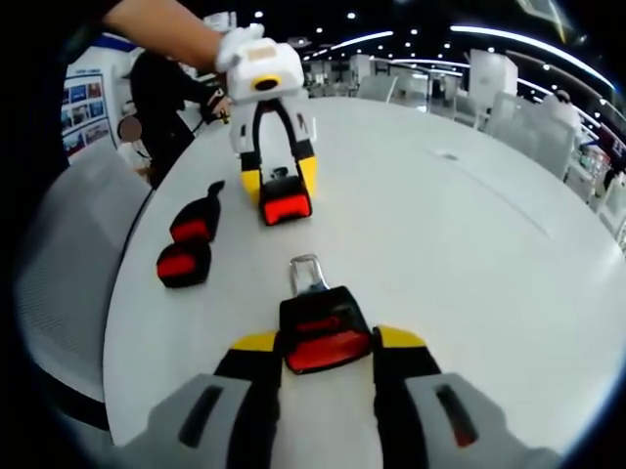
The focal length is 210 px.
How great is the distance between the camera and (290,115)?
0.656ft

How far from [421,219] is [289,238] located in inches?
5.75

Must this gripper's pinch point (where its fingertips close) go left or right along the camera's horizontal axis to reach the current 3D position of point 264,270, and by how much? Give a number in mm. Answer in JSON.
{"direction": "left", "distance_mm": 52}

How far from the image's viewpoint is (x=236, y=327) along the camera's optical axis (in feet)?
0.446

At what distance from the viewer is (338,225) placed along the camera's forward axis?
8.33 inches

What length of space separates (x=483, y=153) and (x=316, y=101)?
1112mm

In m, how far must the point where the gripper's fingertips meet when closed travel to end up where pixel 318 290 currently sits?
0.037

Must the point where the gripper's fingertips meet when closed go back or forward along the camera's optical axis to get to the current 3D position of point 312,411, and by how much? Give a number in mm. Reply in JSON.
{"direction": "back", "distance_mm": 33}

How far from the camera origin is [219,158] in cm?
41.8

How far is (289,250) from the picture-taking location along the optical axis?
0.190m

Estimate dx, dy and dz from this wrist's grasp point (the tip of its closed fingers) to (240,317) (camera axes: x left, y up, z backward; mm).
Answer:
(65, 3, -17)

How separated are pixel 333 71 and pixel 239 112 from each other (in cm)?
628.2

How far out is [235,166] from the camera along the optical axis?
1.184ft

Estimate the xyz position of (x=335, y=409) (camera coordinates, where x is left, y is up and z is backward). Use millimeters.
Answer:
(-9, -102, -93)

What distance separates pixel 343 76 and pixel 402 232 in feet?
20.679

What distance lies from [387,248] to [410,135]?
44.0 cm

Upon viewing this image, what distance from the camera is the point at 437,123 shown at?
0.632m

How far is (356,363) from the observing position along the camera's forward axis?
115mm

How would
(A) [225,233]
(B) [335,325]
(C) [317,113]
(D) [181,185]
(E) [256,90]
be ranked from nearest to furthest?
1. (B) [335,325]
2. (E) [256,90]
3. (A) [225,233]
4. (D) [181,185]
5. (C) [317,113]

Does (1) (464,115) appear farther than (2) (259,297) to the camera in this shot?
Yes

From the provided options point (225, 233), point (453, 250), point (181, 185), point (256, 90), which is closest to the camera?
point (256, 90)

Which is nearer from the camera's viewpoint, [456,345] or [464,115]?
[456,345]

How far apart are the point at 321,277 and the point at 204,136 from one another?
2.880 feet

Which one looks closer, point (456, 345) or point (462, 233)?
point (456, 345)

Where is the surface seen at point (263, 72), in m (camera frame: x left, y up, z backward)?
(0.049, 0.146, -0.132)

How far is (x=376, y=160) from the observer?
333 mm

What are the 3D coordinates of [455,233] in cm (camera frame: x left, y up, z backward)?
(-15.0, 0.8, -19.5)
